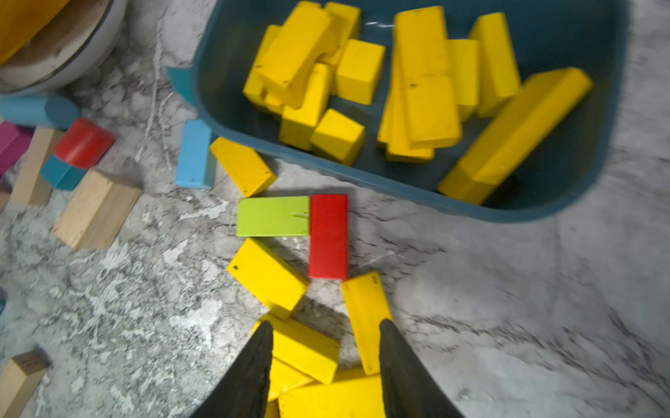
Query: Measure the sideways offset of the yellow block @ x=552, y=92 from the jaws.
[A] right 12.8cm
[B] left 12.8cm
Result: A
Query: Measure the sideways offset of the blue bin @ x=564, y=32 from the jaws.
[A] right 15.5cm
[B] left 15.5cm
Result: A
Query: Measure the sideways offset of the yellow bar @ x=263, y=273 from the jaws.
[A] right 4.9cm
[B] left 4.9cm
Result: B
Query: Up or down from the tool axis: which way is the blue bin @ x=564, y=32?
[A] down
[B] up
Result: B
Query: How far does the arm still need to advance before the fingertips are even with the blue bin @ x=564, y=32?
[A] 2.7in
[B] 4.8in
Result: B
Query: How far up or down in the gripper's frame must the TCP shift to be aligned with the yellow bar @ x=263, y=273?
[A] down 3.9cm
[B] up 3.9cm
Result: A
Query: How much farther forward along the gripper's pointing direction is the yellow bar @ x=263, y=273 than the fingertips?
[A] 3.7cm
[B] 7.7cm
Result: B
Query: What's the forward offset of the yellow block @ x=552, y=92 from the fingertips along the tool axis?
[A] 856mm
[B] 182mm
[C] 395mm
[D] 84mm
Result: D
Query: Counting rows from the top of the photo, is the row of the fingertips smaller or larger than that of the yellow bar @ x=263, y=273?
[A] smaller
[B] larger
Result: B
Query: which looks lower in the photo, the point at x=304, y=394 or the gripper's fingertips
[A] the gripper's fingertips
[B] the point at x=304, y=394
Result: B
